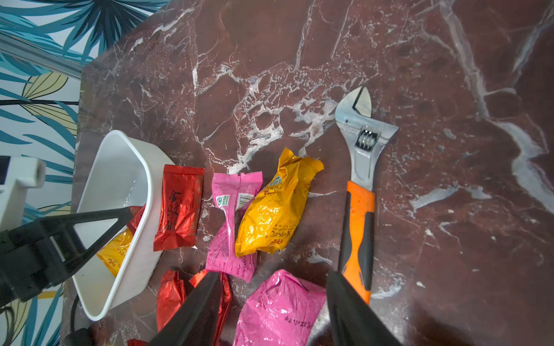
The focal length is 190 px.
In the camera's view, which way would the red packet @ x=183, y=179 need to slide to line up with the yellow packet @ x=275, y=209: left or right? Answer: right
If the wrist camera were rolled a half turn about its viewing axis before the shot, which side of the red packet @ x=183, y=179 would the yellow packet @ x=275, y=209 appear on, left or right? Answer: left
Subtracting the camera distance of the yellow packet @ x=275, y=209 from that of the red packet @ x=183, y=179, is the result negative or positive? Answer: positive
